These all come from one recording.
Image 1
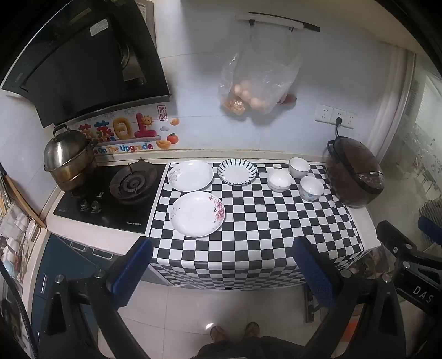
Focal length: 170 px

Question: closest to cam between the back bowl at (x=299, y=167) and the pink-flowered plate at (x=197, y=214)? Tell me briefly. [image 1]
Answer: the pink-flowered plate

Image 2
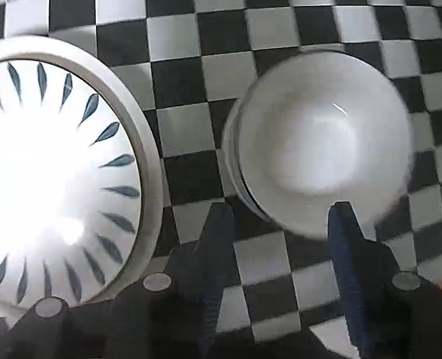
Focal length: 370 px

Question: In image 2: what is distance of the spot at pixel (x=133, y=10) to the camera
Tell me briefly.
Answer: The camera is 27.7 cm from the spot at pixel (x=133, y=10).

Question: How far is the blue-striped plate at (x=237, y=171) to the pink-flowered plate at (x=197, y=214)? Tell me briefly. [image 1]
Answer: Approximately 29.5 cm.

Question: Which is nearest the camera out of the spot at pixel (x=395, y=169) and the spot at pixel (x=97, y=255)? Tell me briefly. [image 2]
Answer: The spot at pixel (x=395, y=169) is nearer the lens.

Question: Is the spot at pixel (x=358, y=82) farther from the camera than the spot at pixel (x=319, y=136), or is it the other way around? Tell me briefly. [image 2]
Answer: That's the spot at pixel (x=319, y=136).

